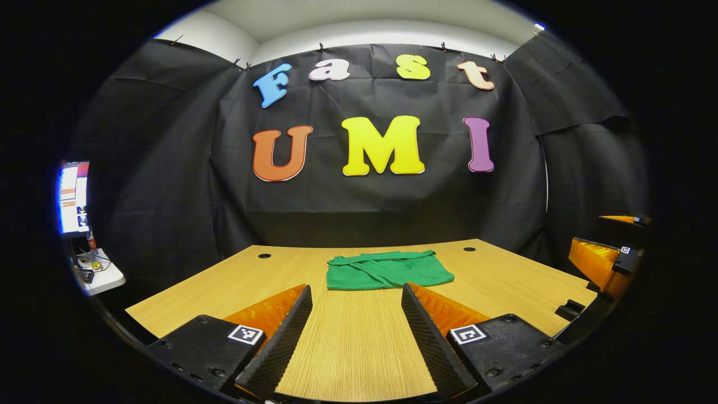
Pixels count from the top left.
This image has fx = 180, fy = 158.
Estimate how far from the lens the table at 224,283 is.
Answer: Around 340 mm.
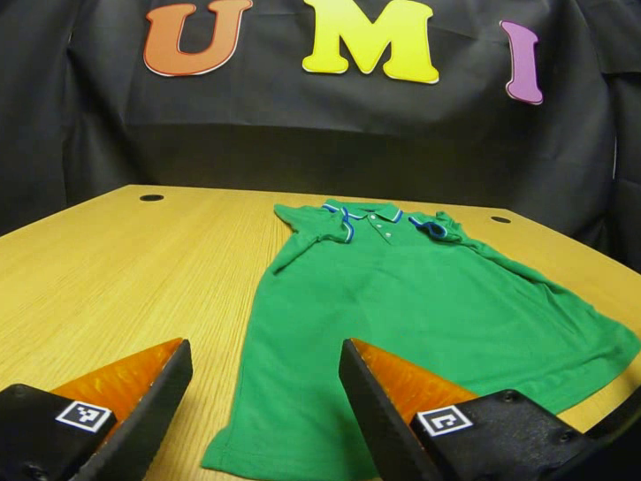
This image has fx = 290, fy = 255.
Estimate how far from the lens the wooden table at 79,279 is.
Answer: Around 210 mm.
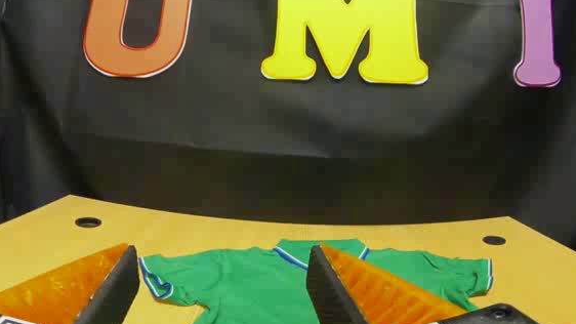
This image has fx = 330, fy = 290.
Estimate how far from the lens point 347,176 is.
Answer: Around 662 mm.
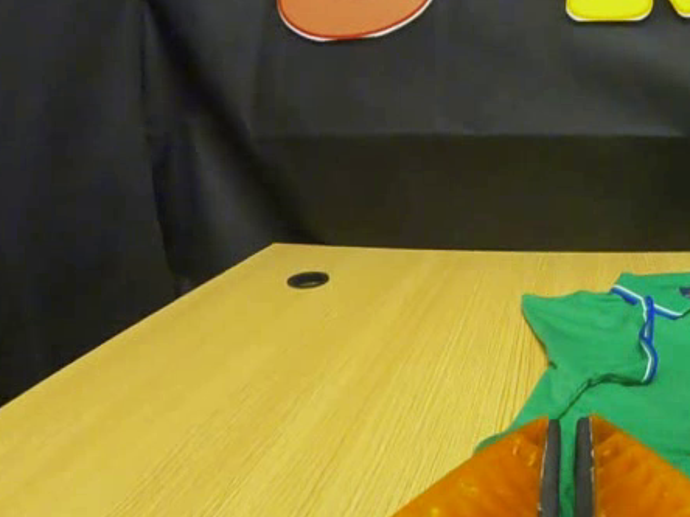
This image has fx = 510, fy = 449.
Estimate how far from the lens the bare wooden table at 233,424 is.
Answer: Around 354 mm.
